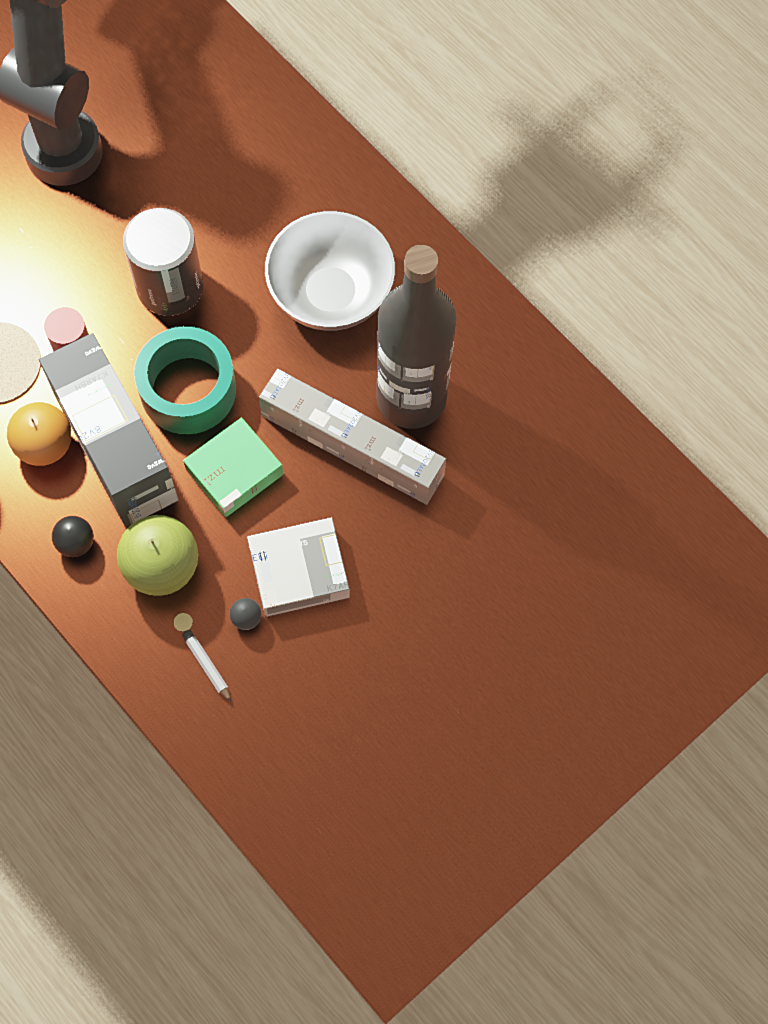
dist the spot at (455,203) to the pencil at (206,663)? (in m)
1.32
distance from camera to the bottle at (415,344)? (in m)
1.52
Find the depth of the pencil at (206,663). (in m)
1.60
